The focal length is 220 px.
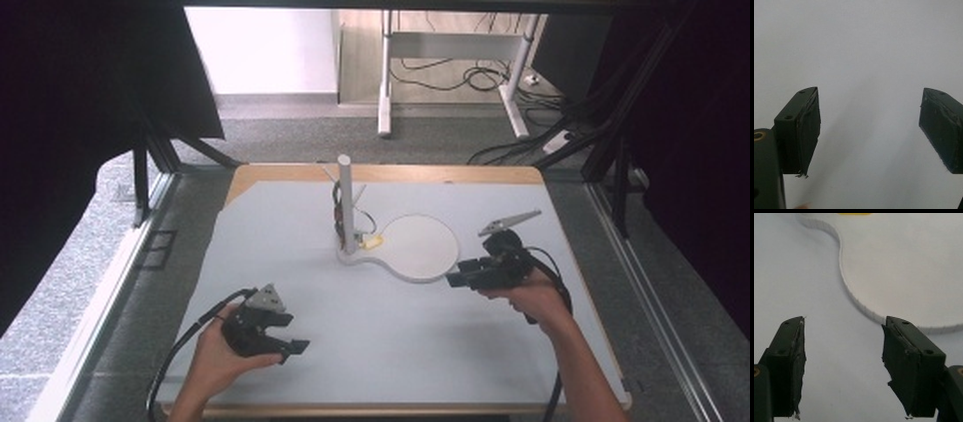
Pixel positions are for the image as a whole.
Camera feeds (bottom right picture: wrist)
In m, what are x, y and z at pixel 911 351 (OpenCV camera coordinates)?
(0.017, 0.012, 0.079)

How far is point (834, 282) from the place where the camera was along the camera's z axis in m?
0.246

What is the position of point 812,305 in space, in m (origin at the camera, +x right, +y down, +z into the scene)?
(-0.050, -0.013, 0.238)

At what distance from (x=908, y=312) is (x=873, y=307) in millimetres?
31

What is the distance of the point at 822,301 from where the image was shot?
0.238m

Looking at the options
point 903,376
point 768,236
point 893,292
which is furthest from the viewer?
point 768,236

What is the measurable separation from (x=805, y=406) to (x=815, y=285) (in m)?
0.127

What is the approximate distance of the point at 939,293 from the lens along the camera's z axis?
0.690 ft

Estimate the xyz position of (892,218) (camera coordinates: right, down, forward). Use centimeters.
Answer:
(3.6, -10.8, 25.5)

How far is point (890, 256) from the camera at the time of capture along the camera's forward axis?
9.23 inches

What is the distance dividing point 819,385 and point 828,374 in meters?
0.013

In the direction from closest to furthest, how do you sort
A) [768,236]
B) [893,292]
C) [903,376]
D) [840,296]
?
1. [903,376]
2. [893,292]
3. [840,296]
4. [768,236]

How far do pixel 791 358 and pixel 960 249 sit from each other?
21.0 centimetres

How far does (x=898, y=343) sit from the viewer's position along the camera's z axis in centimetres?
8.8

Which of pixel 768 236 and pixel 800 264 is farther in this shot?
pixel 768 236

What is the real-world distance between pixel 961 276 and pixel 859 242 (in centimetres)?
10.6

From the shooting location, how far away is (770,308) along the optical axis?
0.798ft

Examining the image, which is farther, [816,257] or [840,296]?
[816,257]

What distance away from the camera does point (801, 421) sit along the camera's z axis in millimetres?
192

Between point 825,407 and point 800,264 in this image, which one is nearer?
point 825,407

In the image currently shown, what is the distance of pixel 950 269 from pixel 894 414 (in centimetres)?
13.8

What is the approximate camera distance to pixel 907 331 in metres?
0.091

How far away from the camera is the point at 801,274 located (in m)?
0.256
